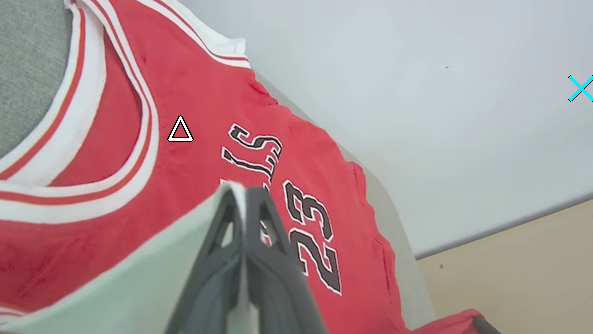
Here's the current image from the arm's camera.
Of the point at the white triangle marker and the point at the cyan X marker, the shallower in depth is the point at the white triangle marker.
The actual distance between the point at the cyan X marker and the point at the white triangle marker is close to 871 mm.
